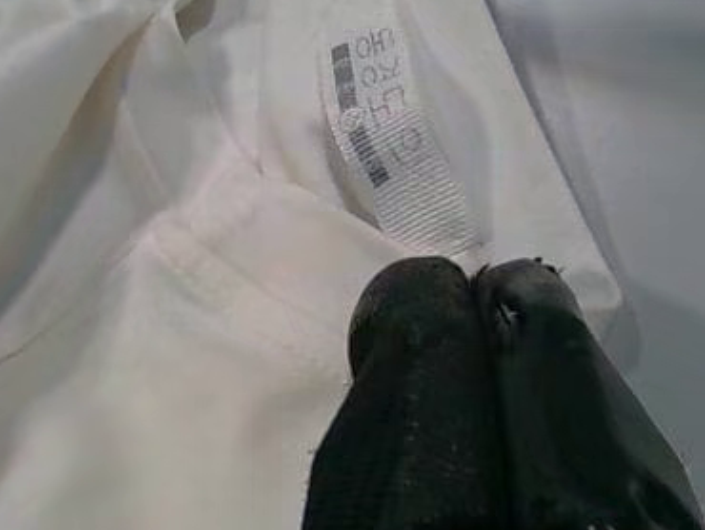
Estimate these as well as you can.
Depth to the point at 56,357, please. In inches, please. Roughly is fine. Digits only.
5
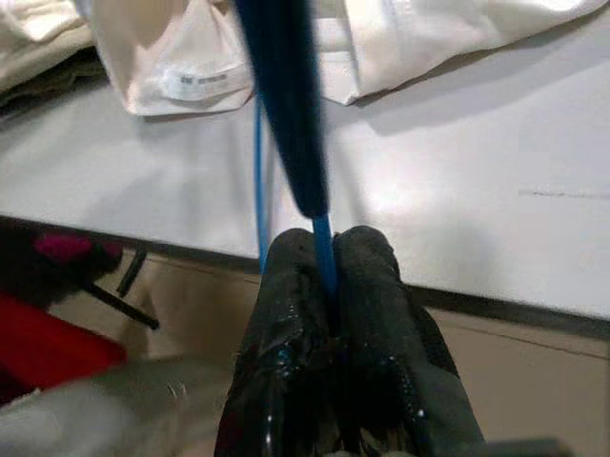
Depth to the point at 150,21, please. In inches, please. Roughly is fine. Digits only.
9
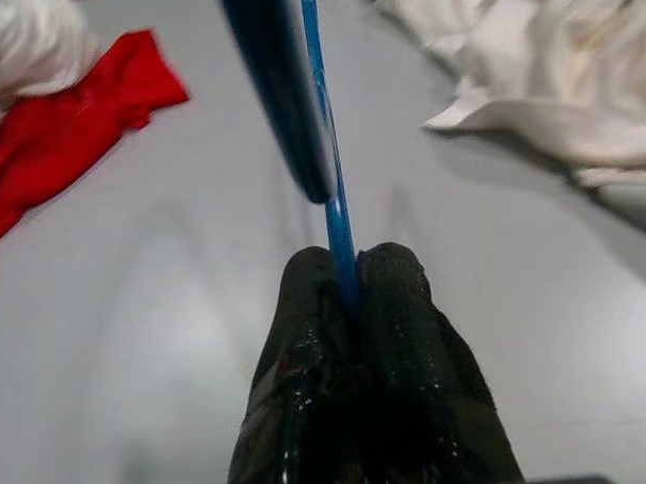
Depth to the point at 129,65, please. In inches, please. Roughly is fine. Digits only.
15
